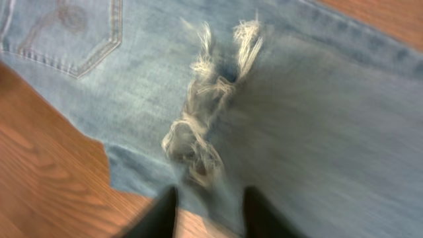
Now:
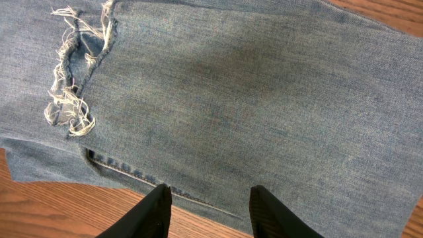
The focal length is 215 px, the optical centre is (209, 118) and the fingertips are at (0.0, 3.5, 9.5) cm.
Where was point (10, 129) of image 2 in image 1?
[127, 142]
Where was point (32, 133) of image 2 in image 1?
[146, 150]
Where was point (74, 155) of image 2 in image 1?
[170, 175]
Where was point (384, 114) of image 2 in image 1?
out of view
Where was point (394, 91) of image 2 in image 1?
out of view
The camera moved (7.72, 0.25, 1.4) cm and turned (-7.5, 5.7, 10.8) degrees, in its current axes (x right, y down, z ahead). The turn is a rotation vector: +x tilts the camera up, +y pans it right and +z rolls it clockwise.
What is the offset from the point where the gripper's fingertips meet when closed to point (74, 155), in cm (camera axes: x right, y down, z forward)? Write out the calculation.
In image 1: (170, 175)
Lens distortion: small
Corrected for the turn = (170, 175) rotated by (7.5, -5.7, -10.8) degrees = (158, 155)
Disparity in x = 158 - 74 = 84 px
Pixels from centre = 158 - 209 = -51 px
Depth = (focal length × move right - pixels from centre × move ahead) / disparity = (215 × 7.72 - (-51) × 1.4) / 84 = (1659.8 - (-71.4)) / 84 = 1731.2 / 84 = 20.6 cm
Right of the camera ≈ -13.1 cm
Down from the camera ≈ 3.6 cm
From the fingertips = (right, down, depth) - fingertips = (-13.1, 3.6, 20.6) - (0.0, 3.5, 9.5) = (-13.1, 0.1, 11.1) cm
Would the fingertips close on that exact spot? no
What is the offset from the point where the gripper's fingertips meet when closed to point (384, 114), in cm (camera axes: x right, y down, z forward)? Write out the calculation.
In image 1: out of view, so can't triangulate
Estimated depth ≈ 16.6 cm
Right of the camera ≈ 13.7 cm
Down from the camera ≈ -0.3 cm
From the fingertips = (right, down, depth) - fingertips = (13.7, -0.3, 16.6) - (0.0, 3.5, 9.5) = (13.7, -3.8, 7.1) cm
Would the fingertips close on that exact spot? no
